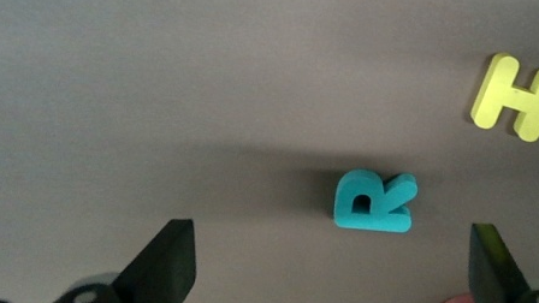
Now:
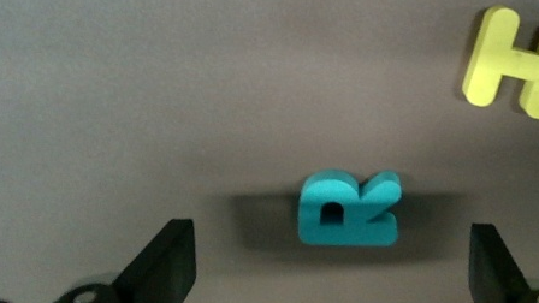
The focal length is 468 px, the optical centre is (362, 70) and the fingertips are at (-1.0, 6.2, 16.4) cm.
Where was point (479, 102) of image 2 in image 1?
[483, 125]
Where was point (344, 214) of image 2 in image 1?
[371, 205]
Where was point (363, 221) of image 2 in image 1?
[386, 212]
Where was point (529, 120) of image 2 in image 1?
[520, 142]
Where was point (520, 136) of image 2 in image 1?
[512, 153]
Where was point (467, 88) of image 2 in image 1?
[475, 114]
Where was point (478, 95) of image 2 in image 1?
[483, 120]
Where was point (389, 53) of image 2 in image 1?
[406, 71]
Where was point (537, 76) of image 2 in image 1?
[529, 109]
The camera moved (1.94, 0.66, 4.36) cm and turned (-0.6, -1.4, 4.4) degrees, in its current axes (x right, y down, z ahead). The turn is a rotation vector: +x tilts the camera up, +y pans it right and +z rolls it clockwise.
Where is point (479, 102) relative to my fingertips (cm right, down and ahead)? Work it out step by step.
In image 1: (483, 125)
Lens distortion: small
Corrected for the turn = (483, 125) rotated by (0.6, 1.4, -4.4) degrees = (499, 110)
Shift in x = 499 - 479 = 20 px
Pixels from centre = 499 - 362 = 137 px
Depth = (focal length * move right - pixels from centre * move ahead) / shift = (468 * 1.94 - 137 * 4.36) / 20 = (907.92 - 597.32) / 20 = 310.6 / 20 = 15.5 cm
Right of the camera = (x - centre x) * depth / focal length = (479 - 362) * 15.5 / 468 = 3.9 cm
Down from the camera = (y - centre y) * depth / focal length = (102 - 70) * 15.5 / 468 = 1.1 cm
From the fingertips = (right, down, depth) - fingertips = (3.9, 1.1, 15.5) - (-1.0, 6.2, 16.4) = (4.9, -5.1, -0.9) cm
If I closed now, would that point be between the fingertips? no
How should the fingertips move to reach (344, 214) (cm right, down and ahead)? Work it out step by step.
In image 1: (371, 205)
Lens distortion: small
Corrected for the turn = (371, 205) rotated by (0.6, 1.4, -4.4) degrees = (393, 198)
Shift in x = 393 - 344 = 49 px
Pixels from centre = 393 - 362 = 31 px
Depth = (focal length * move right - pixels from centre * move ahead) / shift = (468 * 1.94 - 31 * 4.36) / 49 = (907.92 - 135.16) / 49 = 772.76 / 49 = 15.8 cm
Right of the camera = (x - centre x) * depth / focal length = (344 - 362) * 15.8 / 468 = -0.6 cm
Down from the camera = (y - centre y) * depth / focal length = (214 - 70) * 15.8 / 468 = 4.9 cm
From the fingertips = (right, down, depth) - fingertips = (-0.6, 4.9, 15.8) - (-1.0, 6.2, 16.4) = (0.4, -1.3, -0.6) cm
If I closed now, would that point be between the fingertips? maybe
